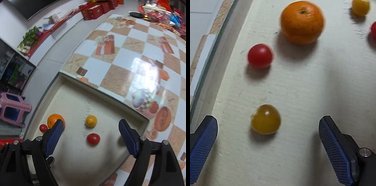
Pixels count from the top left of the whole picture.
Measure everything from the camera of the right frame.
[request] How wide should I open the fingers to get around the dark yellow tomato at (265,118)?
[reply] Around 0.021 m.
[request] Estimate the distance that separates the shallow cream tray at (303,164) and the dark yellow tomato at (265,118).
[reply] Around 0.052 m.
